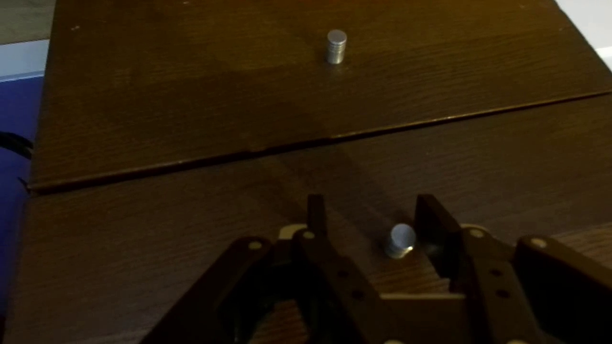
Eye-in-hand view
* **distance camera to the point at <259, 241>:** 0.119 meters
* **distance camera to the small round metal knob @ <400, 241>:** 0.151 meters
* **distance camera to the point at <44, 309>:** 0.148 meters
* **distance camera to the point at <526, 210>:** 0.173 meters
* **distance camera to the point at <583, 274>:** 0.101 meters
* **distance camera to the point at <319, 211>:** 0.146 meters
